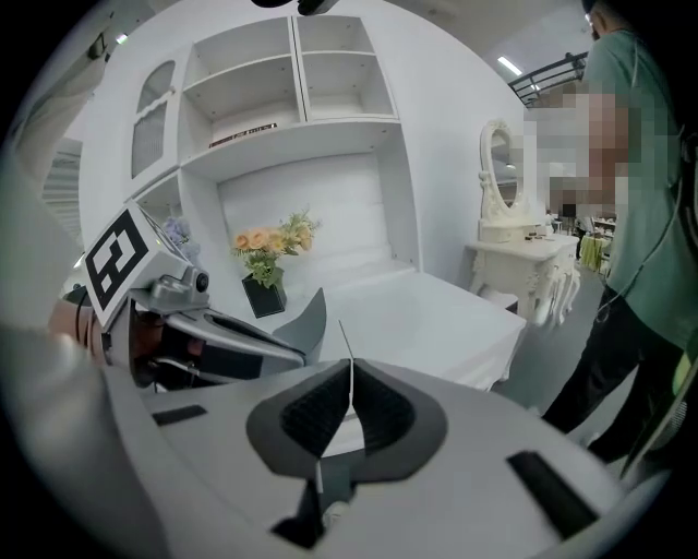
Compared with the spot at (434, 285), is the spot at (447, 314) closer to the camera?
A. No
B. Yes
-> B. Yes
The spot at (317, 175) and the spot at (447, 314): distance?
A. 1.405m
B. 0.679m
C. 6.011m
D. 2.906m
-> B. 0.679m
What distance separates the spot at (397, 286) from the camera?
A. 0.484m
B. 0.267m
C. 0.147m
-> A. 0.484m
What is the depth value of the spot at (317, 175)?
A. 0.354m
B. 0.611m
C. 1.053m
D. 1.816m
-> B. 0.611m
